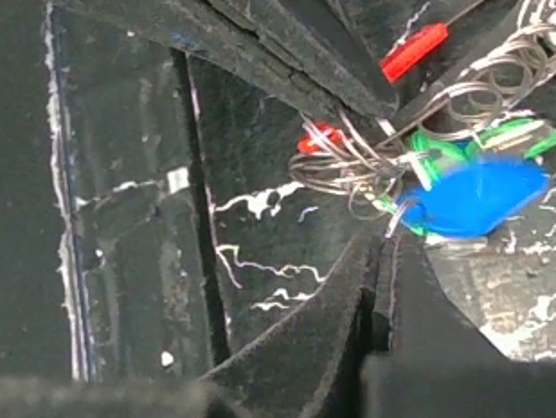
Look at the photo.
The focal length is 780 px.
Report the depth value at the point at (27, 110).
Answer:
about 15.4 inches
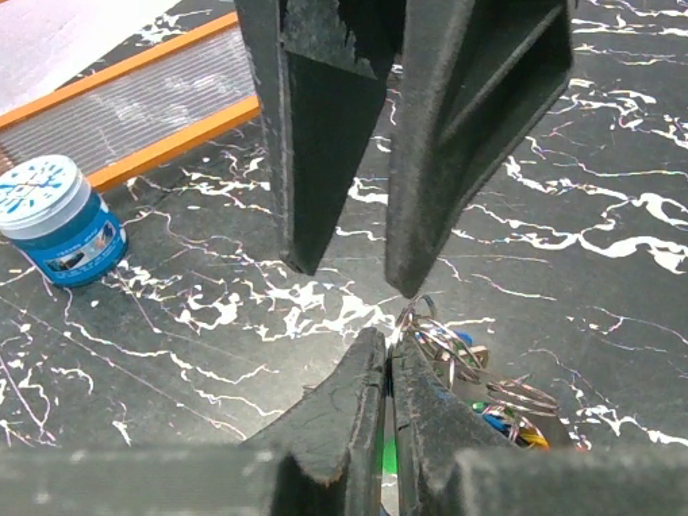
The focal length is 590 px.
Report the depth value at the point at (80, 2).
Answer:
about 26.6 inches
